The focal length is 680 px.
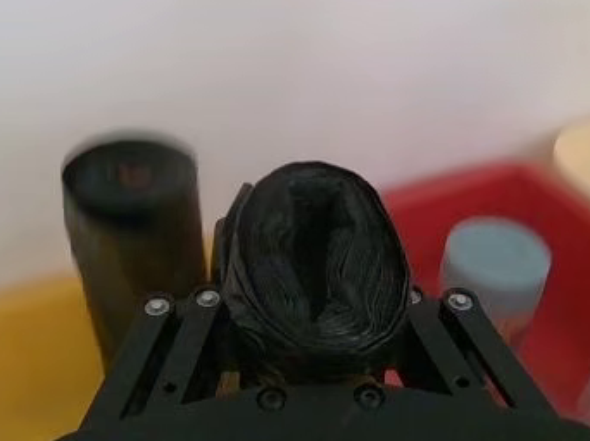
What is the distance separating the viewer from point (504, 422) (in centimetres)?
11.5

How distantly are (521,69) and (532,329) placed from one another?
160 mm

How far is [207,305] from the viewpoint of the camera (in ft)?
0.50

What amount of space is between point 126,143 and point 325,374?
0.15 meters

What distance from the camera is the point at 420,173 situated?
423 mm

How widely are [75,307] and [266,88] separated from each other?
5.62 inches

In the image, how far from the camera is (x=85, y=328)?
0.34 m

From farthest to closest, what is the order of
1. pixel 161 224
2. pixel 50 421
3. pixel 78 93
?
pixel 50 421 > pixel 78 93 > pixel 161 224

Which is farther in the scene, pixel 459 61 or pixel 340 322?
pixel 459 61

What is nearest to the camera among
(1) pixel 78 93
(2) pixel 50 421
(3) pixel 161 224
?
(3) pixel 161 224

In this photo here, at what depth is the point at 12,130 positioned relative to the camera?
28.3 cm

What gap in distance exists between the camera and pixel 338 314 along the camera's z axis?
0.476ft

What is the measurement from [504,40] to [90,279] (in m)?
0.28

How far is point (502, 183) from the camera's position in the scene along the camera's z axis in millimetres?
436

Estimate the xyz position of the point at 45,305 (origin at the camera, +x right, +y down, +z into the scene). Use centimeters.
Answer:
(-12.0, 4.1, 32.6)

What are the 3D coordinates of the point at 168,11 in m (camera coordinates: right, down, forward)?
(-0.054, -0.090, 0.285)

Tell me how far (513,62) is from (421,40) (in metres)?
0.08

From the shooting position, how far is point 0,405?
34.1 cm

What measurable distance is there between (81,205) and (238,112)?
123 mm

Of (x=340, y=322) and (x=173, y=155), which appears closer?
(x=340, y=322)

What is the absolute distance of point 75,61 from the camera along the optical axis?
278 millimetres

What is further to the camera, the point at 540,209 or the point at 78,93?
the point at 540,209

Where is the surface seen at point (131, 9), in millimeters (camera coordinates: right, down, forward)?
(-68, -88, 277)
